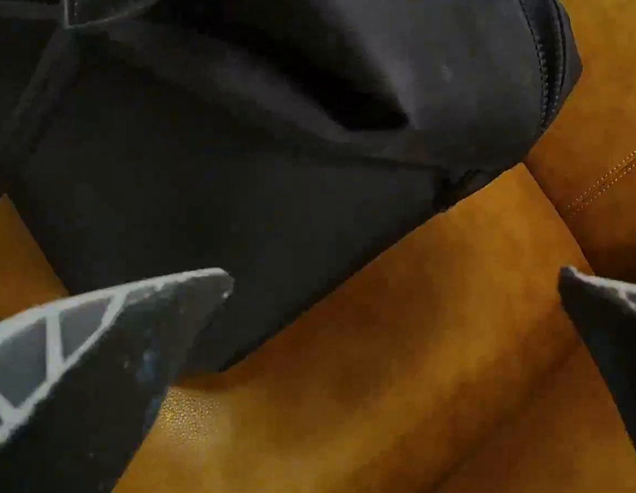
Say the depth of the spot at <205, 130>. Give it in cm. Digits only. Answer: 22.3
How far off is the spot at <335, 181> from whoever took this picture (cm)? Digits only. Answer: 22.7
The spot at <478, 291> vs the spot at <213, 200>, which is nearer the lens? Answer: spot at <213, 200>
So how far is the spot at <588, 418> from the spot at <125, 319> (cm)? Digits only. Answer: 30.1
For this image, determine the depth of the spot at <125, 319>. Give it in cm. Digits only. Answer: 8.8
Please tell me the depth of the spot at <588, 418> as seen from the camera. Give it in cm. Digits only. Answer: 30.6
